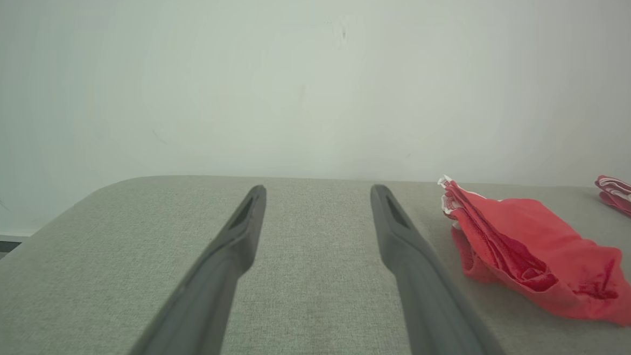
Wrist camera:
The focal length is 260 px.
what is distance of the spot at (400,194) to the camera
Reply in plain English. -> It's about 41.6 cm away.
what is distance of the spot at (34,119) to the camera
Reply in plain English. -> It's about 55.8 cm away.
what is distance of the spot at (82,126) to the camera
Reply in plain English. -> It's about 56.8 cm away.
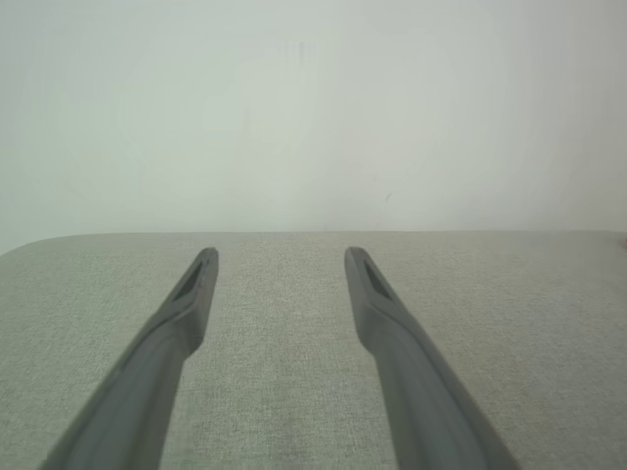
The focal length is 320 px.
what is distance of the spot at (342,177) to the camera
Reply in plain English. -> It's about 60.7 cm away.
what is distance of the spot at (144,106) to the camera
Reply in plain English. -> It's about 49.9 cm away.
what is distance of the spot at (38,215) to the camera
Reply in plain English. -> It's about 53.1 cm away.
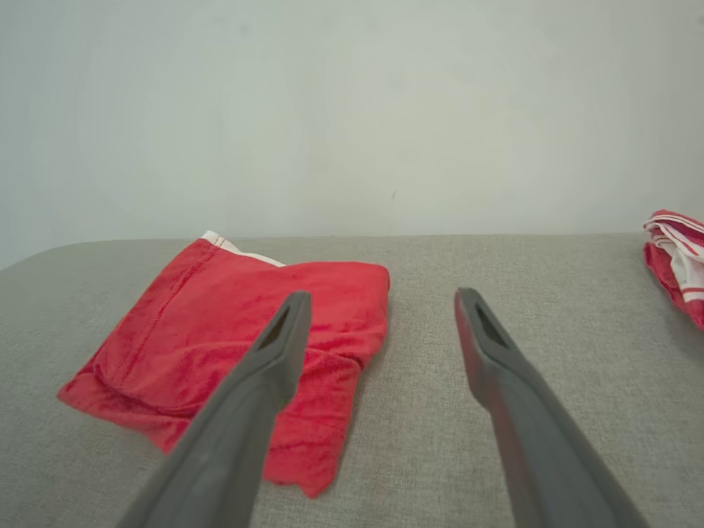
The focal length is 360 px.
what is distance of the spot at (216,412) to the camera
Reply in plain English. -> It's about 7.1 cm away.
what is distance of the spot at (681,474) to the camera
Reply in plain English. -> It's about 15.0 cm away.
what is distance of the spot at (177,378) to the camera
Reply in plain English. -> It's about 21.0 cm away.
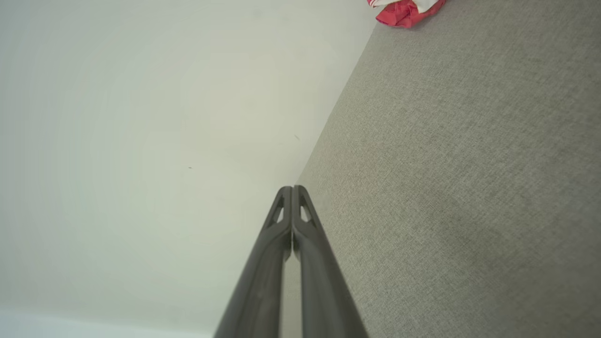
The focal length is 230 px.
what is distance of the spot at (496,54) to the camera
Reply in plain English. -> It's about 16.0 cm away.
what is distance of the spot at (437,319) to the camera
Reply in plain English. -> It's about 14.7 cm away.
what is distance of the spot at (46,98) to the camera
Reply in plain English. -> It's about 41.7 cm away.
